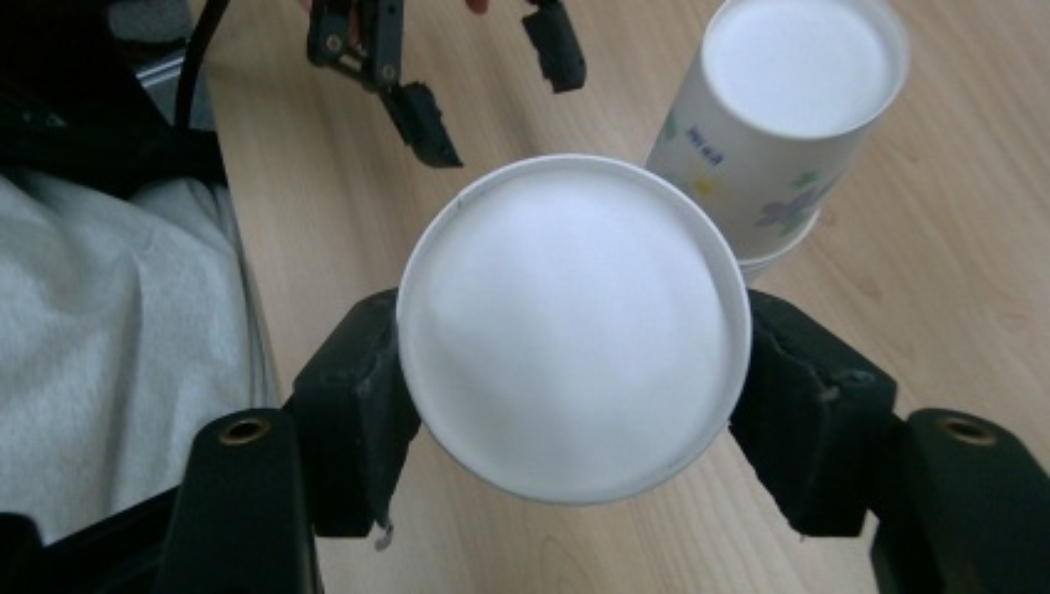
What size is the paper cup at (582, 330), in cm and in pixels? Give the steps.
Actual span: about 5.3 cm
Endpoints: (399, 330), (749, 330)
Span in pixels = 749 - 399 = 350 px
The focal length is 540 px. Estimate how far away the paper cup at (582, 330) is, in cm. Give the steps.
Distance from the camera = focal length * actual span / span in pixels = 540 * 5.3 / 350 = 8.2 cm
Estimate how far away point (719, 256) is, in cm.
8.2
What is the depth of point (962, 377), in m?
0.29
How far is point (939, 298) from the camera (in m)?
0.30
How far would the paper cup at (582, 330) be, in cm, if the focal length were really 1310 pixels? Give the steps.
Distance from the camera = focal length * actual span / span in pixels = 1310 * 5.3 / 350 = 19.8 cm
